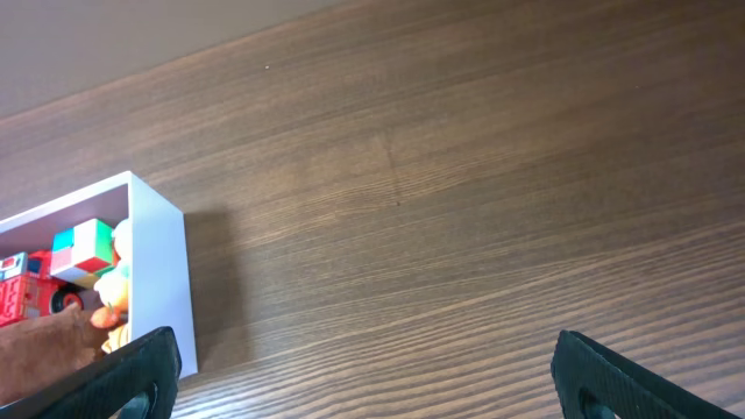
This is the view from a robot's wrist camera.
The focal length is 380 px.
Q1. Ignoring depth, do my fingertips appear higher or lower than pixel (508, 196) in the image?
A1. The fingertips are lower in the image.

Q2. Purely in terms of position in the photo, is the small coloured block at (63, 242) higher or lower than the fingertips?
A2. In the photo, the small coloured block at (63, 242) appears higher than the fingertips.

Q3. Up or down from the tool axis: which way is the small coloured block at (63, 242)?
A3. Shift down.

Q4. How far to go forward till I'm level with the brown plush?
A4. The brown plush: 6.8 in.

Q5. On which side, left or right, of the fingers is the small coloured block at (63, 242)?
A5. Looks like left.

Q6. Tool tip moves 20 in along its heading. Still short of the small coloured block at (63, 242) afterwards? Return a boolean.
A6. False

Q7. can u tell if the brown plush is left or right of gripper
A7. That's left.

